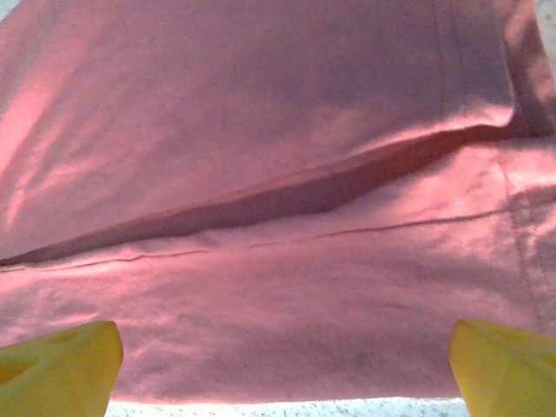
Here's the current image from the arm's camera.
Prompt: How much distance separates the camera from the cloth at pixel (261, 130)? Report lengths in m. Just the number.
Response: 0.164

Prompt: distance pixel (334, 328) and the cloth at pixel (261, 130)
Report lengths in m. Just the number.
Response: 0.102

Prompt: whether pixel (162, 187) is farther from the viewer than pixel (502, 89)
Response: Yep

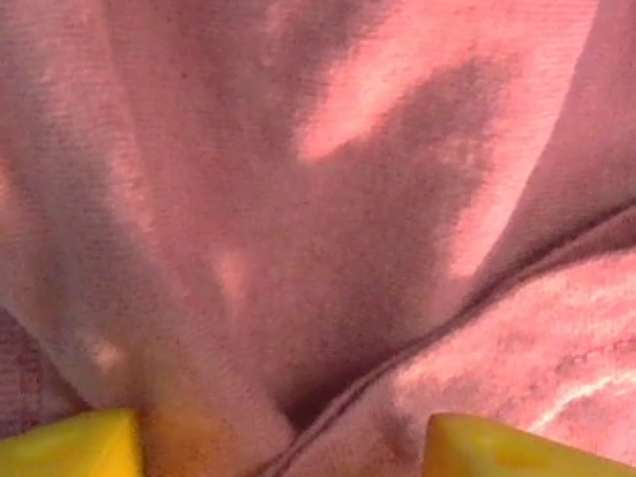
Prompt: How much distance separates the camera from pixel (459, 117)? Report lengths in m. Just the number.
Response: 0.090

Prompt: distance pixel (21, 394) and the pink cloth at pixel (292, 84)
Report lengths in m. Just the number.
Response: 0.049

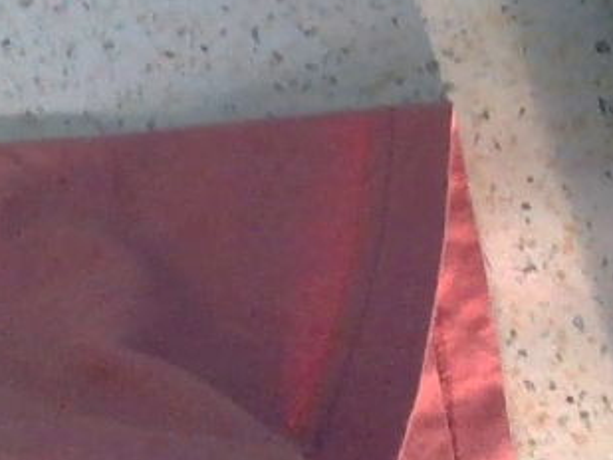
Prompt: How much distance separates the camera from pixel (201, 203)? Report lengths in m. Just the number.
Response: 0.191

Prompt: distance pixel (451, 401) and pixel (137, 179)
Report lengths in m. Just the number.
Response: 0.094

